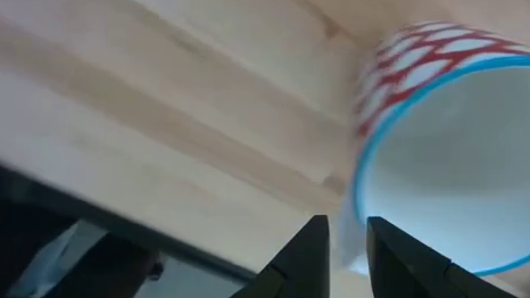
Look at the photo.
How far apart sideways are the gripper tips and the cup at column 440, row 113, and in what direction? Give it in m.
0.050 m right or so.
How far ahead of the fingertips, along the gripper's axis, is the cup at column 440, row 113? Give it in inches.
Around 3.6 in forward.
